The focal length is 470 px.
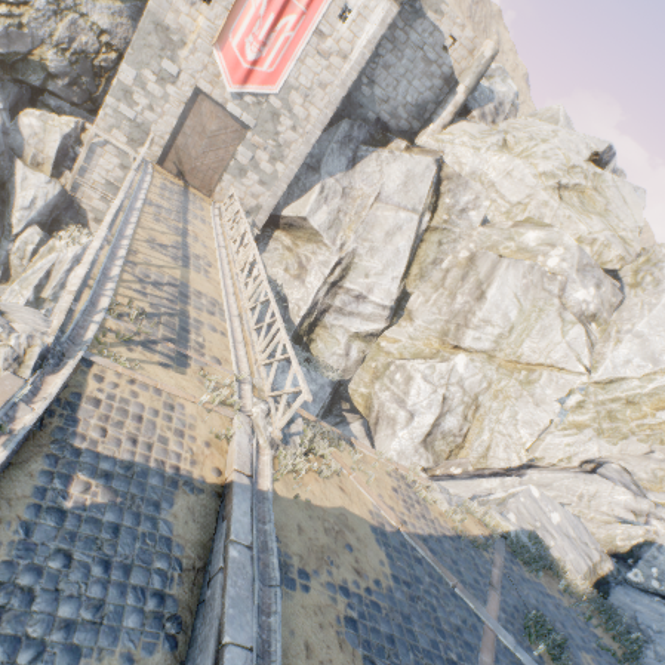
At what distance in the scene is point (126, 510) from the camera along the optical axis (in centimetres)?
618

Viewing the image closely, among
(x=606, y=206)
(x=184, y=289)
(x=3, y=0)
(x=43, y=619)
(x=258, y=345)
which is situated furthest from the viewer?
(x=606, y=206)

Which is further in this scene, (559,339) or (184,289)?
(559,339)

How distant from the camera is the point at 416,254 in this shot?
2727 cm

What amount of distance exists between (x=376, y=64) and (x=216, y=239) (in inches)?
585

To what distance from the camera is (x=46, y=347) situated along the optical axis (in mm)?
6779

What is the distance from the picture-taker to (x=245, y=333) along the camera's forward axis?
41.3 ft

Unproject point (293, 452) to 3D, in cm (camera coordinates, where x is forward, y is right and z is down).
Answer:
(915, -79, 238)

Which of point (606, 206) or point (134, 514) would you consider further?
point (606, 206)

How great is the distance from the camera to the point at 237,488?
7.18m

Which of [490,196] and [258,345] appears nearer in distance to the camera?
[258,345]

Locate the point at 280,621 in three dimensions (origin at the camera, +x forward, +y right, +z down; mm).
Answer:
(5693, -666, 3646)

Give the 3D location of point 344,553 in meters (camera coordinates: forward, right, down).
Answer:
(7.77, 0.18, 3.73)

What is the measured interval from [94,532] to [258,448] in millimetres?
3422

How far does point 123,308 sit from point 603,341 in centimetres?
2129

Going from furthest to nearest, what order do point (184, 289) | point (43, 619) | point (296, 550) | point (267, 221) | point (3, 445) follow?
1. point (267, 221)
2. point (184, 289)
3. point (296, 550)
4. point (3, 445)
5. point (43, 619)

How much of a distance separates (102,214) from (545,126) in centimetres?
2610

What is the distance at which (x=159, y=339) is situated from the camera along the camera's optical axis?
31.0 feet

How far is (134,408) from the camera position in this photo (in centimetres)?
754

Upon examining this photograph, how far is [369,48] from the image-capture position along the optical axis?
23.2 meters

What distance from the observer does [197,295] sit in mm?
12726

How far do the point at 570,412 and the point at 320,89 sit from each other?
739 inches

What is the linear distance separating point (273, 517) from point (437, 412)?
54.0 ft
